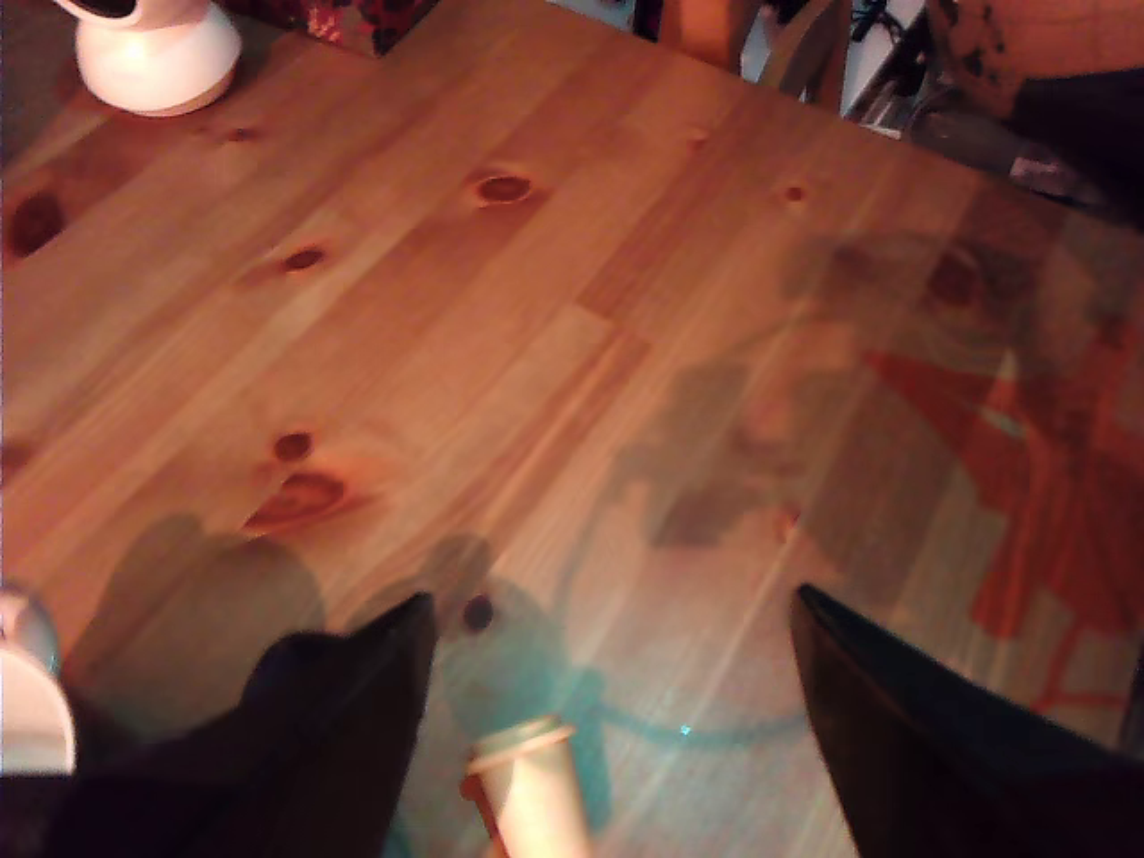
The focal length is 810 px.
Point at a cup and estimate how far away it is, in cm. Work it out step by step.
Location: (522, 764)
Endpoints: (487, 797), (577, 785)
Span in the image = √((577 - 487)² + (797 - 785)²) = 91 px
True span ≈ 2.8 cm
Depth = focal length × true span / span in the image = 810 × 2.8 / 91 = 24.9 cm
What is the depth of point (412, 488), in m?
0.333
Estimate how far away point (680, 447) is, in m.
0.347
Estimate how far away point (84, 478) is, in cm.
33.0
